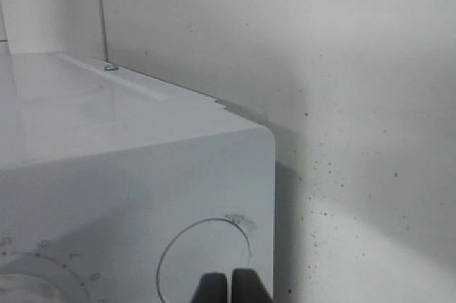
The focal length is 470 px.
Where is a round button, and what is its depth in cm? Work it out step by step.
Position in the image: (212, 245)
Edge pixels: (157, 290), (240, 229)
Span in the image = √((240 − 157)² + (290 − 229)²) = 103 px
True span ≈ 3.3 cm
Distance = focal length × true span / span in the image = 470 × 3.3 / 103 = 15.1 cm
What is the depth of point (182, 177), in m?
0.139
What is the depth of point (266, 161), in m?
0.152
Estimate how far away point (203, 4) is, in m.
0.221
